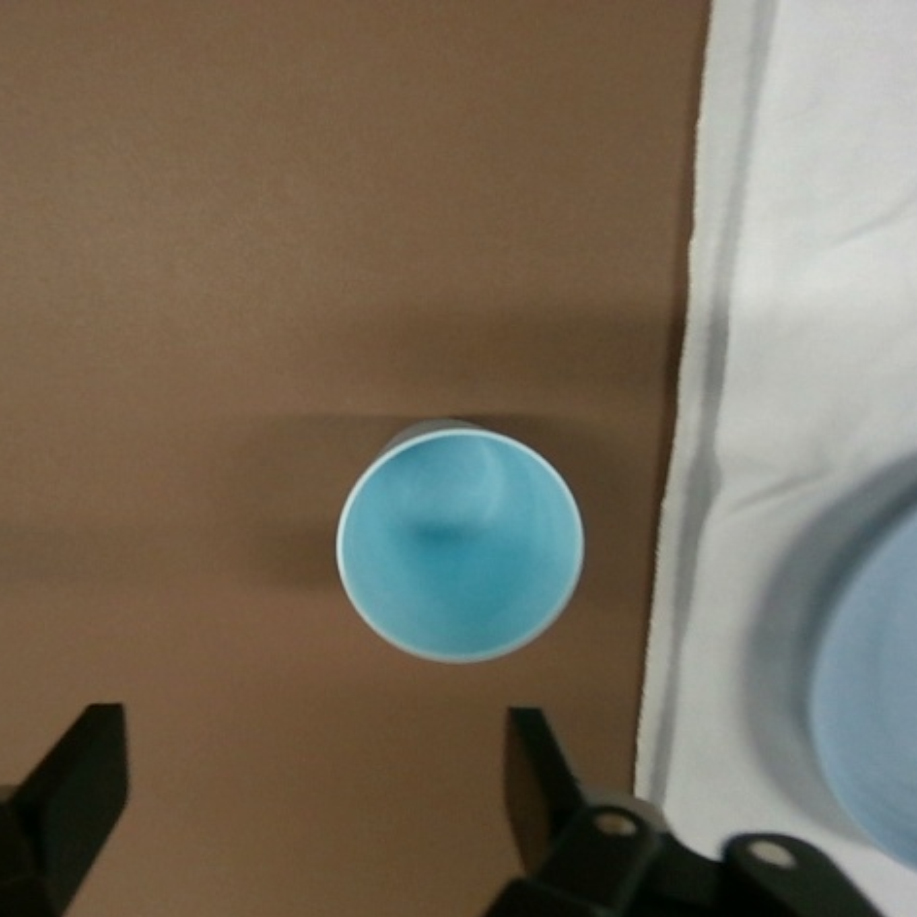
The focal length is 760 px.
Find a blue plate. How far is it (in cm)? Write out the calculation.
Pixel: (910, 700)
Endpoints: (891, 527), (891, 857)
Apparent size = 857 - 527 = 330 px
Actual size ~ 14.3 cm
Depth = focal length * actual size / apparent size = 760 * 14.3 / 330 = 32.9 cm
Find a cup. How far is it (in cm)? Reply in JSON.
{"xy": [459, 544], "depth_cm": 31.7}
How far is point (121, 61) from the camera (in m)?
0.278
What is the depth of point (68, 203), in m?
0.289
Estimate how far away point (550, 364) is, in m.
0.301
